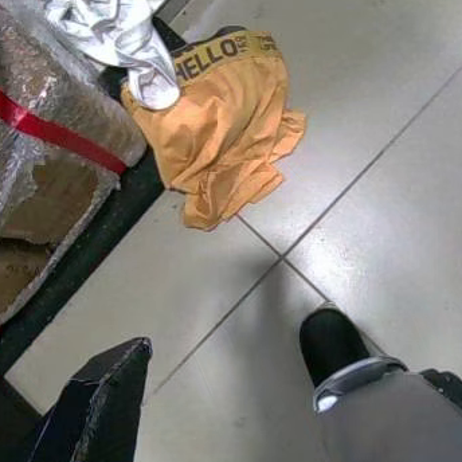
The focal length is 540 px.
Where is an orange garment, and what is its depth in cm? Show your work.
Location: (216, 141)
Endpoints: (185, 47), (262, 196)
Span in pixels = √((262 - 185)² + (196 - 47)²) = 168 px
Physical span ≈ 18.0 cm
Depth = focal length · physical span / span in pixels = 540 · 18.0 / 168 = 57.9 cm
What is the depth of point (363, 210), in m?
0.62
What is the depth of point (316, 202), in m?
0.62
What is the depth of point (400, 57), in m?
0.60
